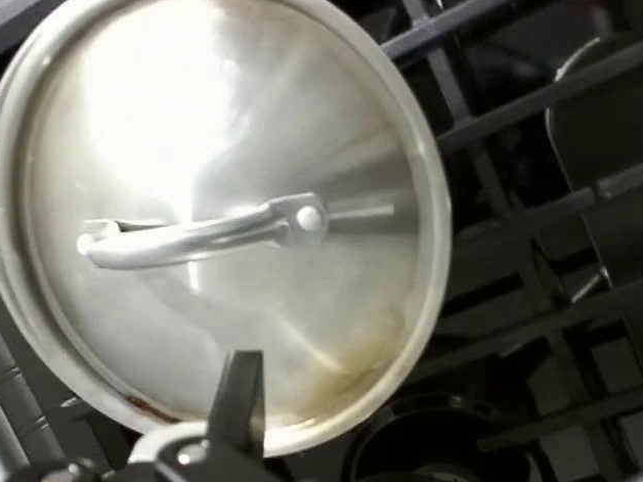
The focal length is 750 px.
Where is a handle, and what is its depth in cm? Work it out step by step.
Location: (123, 246)
Endpoints: (78, 250), (329, 217)
Size in pixels = √((329 − 78)² + (250 − 217)²) = 253 px
Actual size ≈ 8.9 cm
Distance = focal length × actual size / size in pixels = 750 × 8.9 / 253 = 26.4 cm
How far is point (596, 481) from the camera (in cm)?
43.0
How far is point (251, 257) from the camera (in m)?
0.28
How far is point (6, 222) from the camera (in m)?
0.32
